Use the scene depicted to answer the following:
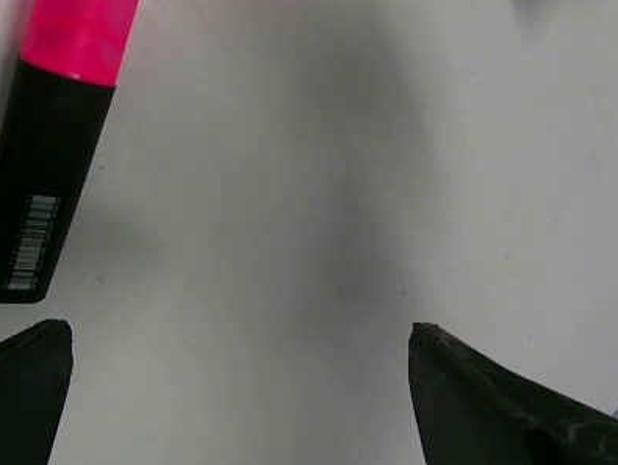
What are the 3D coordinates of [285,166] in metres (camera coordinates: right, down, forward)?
(-0.010, -0.026, 0.247)

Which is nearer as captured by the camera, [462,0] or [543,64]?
[462,0]

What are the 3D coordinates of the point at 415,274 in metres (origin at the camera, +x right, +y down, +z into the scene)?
(0.058, 0.024, 0.345)

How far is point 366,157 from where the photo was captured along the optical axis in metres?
0.276

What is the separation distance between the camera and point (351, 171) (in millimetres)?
273

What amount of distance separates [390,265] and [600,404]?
0.556m

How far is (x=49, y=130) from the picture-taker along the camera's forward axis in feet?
0.537

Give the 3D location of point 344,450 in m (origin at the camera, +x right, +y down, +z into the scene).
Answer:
(0.023, 0.139, 0.388)

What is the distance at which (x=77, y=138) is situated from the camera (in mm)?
169

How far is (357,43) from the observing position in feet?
0.796

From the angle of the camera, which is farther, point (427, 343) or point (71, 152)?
point (71, 152)

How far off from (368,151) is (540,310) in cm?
28.0

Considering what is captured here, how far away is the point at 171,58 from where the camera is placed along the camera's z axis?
7.64 inches

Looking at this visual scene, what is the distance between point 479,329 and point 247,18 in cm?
29.8

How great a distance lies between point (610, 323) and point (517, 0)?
17.00 inches

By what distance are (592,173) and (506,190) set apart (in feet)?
0.331

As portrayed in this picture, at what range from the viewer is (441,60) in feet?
0.916

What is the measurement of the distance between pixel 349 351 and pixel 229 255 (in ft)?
0.393

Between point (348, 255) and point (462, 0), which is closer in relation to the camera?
point (462, 0)

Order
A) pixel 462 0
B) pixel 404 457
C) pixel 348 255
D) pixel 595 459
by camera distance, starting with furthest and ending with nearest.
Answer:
1. pixel 404 457
2. pixel 348 255
3. pixel 462 0
4. pixel 595 459

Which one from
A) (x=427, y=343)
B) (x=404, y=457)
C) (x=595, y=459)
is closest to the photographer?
(x=595, y=459)

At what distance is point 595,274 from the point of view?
52.7 centimetres

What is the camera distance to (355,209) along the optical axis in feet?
0.941
